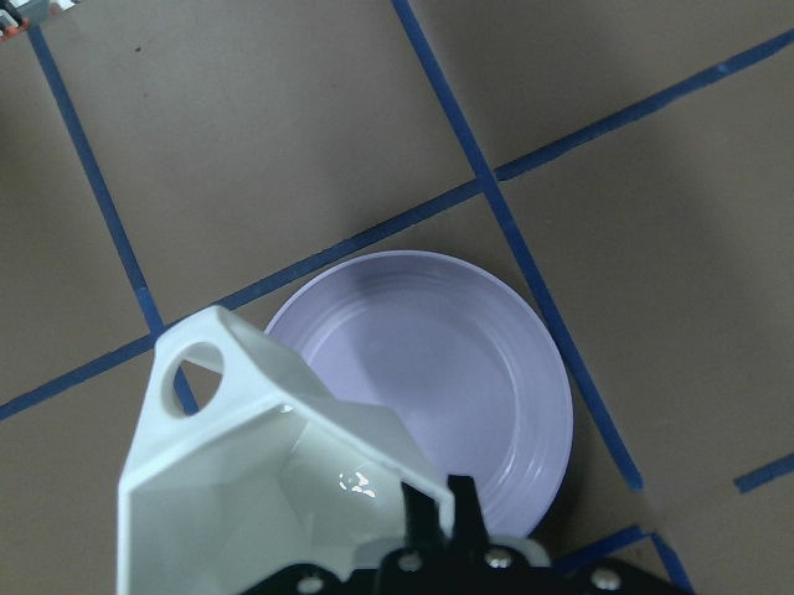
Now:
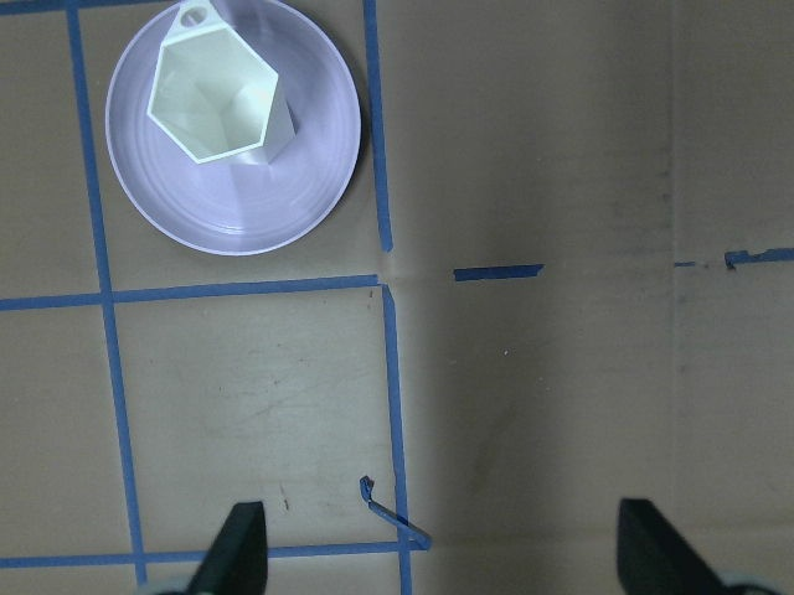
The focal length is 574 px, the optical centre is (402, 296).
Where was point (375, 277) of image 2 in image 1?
[637, 527]
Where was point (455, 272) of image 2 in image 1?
[736, 482]
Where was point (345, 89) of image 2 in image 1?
[518, 318]
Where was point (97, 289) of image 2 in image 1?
out of view
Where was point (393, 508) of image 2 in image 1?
out of view
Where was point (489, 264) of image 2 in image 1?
[773, 457]
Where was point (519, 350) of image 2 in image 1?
out of view
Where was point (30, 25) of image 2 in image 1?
[123, 378]
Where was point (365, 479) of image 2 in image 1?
out of view
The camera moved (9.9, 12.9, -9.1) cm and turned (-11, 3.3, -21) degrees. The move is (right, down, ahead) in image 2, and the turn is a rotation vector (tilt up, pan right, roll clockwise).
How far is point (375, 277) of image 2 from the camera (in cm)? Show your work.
Match in image 1: (637, 527)
Lens distortion: small
Corrected for the turn = (637, 527) rotated by (11, -3.3, 21) degrees = (515, 462)
Parallax in y = 462 − 277 = 185 px
Pixels from centre = 462 − 296 = 166 px
Depth = (focal length × move down − pixels from centre × move ahead) ÷ parallax = (574 × 12.9 − 166 × (-9.1)) ÷ 185 = (7404.6 − (-1510.6)) ÷ 185 = 8915.2 ÷ 185 = 48.2 cm
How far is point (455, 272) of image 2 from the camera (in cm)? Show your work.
Match in image 1: (736, 482)
Lens distortion: small
Corrected for the turn = (736, 482) rotated by (11, -3.3, 21) degrees = (615, 456)
Parallax in y = 456 − 272 = 184 px
Pixels from centre = 456 − 296 = 160 px
Depth = (focal length × move down − pixels from centre × move ahead) ÷ parallax = (574 × 12.9 − 160 × (-9.1)) ÷ 184 = (7404.6 − (-1456)) ÷ 184 = 8860.6 ÷ 184 = 48.2 cm
